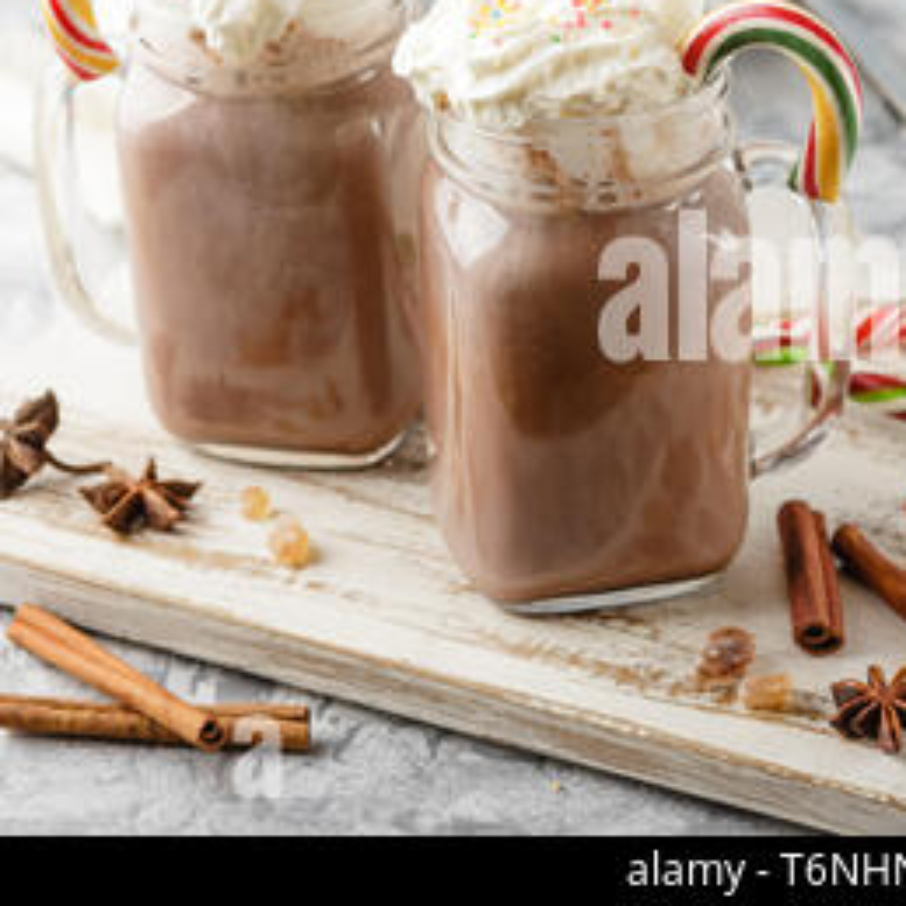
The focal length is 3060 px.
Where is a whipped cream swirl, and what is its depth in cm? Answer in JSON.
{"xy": [554, 40], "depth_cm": 78.1}
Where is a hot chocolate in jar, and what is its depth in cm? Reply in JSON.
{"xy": [585, 285], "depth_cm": 79.5}
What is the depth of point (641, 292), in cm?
79.9
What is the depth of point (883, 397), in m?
0.925
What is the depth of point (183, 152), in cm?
84.8
